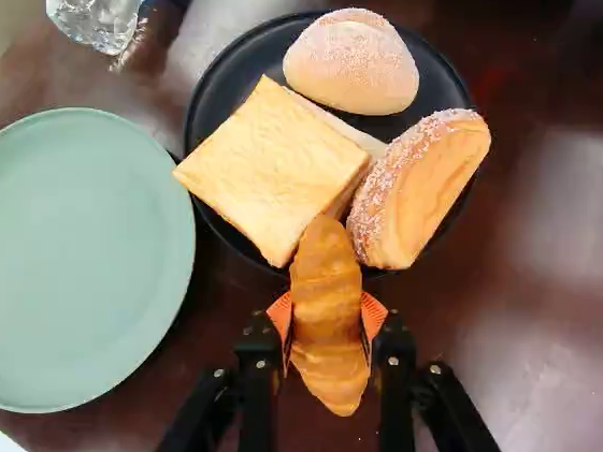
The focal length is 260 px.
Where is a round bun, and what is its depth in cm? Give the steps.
Location: (348, 62)
Endpoints: (295, 40), (418, 81)
Apparent size = √((418 - 295)² + (81 - 40)²) = 130 px
True size ≈ 10.4 cm
Distance = focal length × true size / apparent size = 260 × 10.4 / 130 = 20.8 cm
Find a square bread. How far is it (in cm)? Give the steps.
Location: (274, 168)
Endpoints: (227, 220), (318, 119)
Apparent size = √((318 - 227)² + (220 - 119)²) = 136 px
True size ≈ 10.5 cm
Distance = focal length × true size / apparent size = 260 × 10.5 / 136 = 20.1 cm
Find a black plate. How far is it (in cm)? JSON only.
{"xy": [255, 55], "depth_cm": 24.0}
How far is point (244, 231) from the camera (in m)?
0.191
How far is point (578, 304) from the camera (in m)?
0.216
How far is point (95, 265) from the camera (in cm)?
22.0
